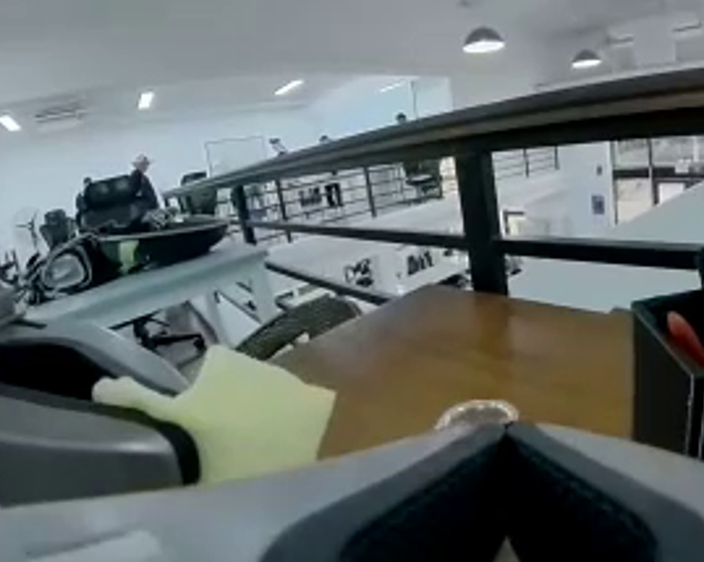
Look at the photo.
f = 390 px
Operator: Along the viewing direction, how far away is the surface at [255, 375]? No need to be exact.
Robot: approx. 146 millimetres
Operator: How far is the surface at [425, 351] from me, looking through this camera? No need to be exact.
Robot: approx. 490 millimetres
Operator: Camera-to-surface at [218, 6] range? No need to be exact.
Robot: approx. 4281 millimetres
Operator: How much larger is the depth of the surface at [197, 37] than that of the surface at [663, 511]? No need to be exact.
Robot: approx. 4364 millimetres
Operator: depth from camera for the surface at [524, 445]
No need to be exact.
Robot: approx. 91 millimetres
